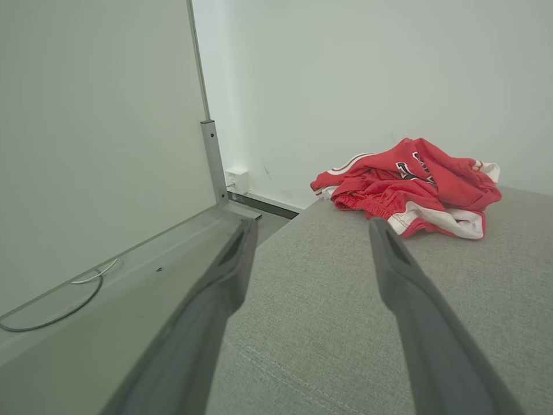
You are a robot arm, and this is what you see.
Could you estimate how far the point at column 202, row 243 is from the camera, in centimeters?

99.2 centimeters

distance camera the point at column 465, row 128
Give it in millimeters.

603 millimeters

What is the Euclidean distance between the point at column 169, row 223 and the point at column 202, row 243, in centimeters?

13.7 centimeters

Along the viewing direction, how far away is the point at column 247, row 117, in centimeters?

100.3 centimeters

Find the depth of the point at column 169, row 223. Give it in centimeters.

91.1 centimeters

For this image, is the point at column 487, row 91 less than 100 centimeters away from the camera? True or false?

true

